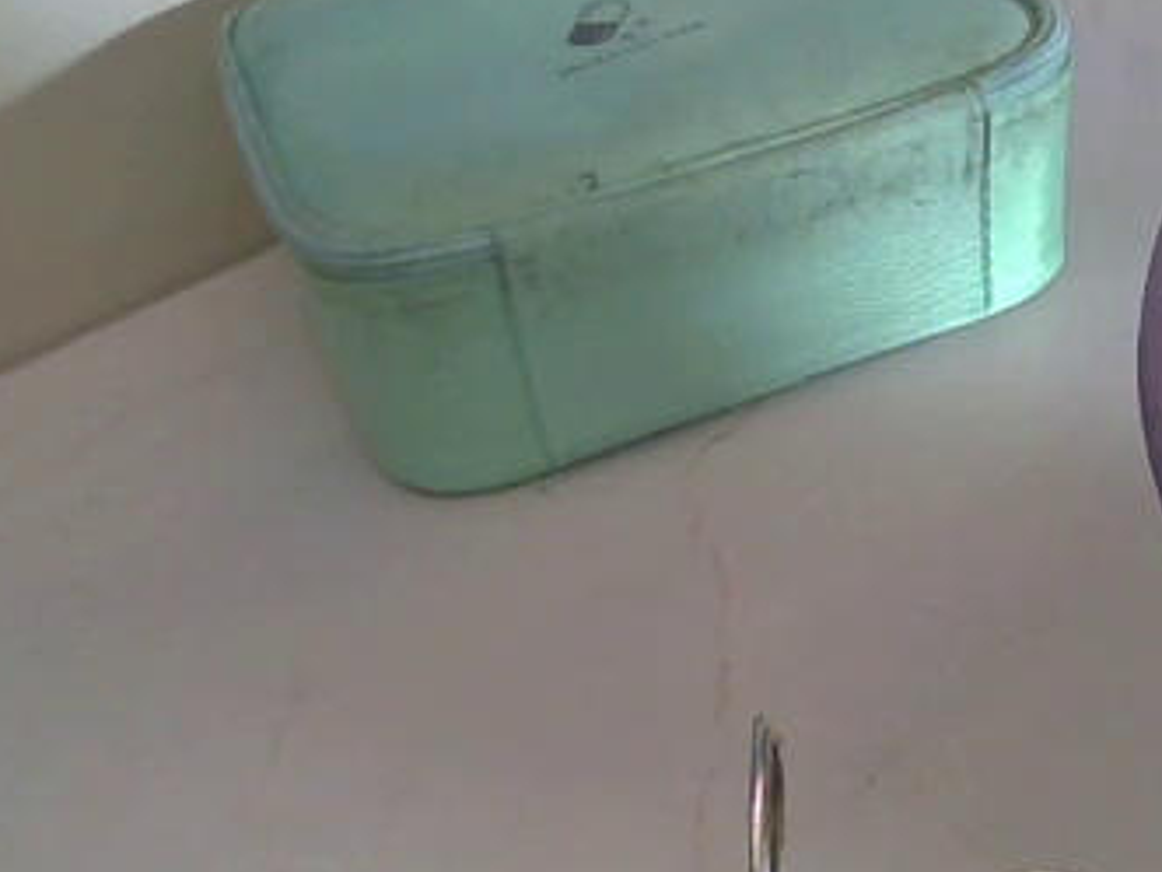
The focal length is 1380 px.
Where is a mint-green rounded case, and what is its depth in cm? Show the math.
Position in the image: (652, 159)
Opposite edges: (306, 266), (1049, 4)
Apparent size = √((1049 - 306)² + (266 - 4)²) = 788 px
Actual size ≈ 24.4 cm
Depth = focal length · actual size / apparent size = 1380 · 24.4 / 788 = 42.7 cm
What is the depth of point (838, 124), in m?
0.404
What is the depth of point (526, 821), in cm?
33.0
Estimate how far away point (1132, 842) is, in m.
0.309
